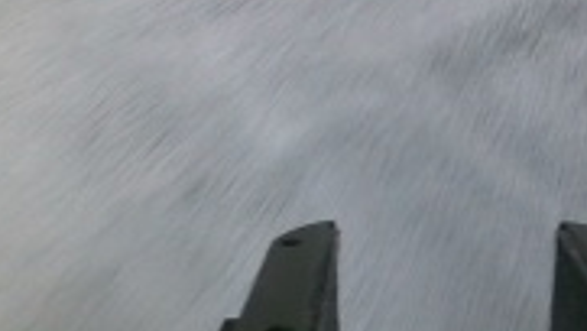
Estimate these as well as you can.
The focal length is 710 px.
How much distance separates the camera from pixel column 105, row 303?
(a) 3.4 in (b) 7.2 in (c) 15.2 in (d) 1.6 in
b
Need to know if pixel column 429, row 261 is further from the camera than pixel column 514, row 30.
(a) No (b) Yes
a
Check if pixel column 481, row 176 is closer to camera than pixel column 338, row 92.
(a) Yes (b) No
a
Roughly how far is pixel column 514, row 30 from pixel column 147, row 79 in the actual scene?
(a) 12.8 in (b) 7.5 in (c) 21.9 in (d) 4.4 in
d
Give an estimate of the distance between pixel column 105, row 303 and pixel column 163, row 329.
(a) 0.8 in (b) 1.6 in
a
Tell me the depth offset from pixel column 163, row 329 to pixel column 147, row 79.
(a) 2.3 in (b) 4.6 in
a
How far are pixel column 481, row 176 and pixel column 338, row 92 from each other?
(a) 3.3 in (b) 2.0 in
b
